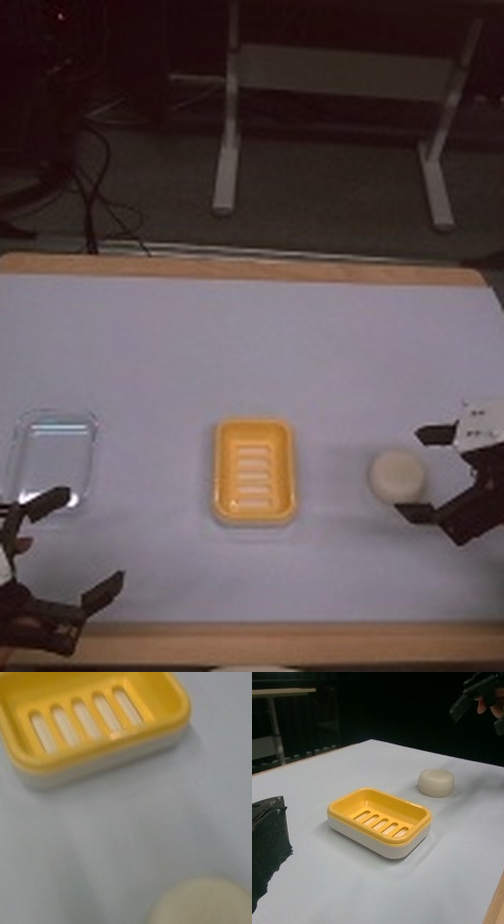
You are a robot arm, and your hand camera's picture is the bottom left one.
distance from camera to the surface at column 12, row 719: 10.6 inches.
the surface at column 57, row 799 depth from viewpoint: 10.2 inches.
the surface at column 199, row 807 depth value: 10.7 inches.
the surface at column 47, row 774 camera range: 9.2 inches.
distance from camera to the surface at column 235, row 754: 11.8 inches.
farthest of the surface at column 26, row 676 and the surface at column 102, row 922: The surface at column 26, row 676.
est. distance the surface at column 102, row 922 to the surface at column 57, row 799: 3.5 inches.
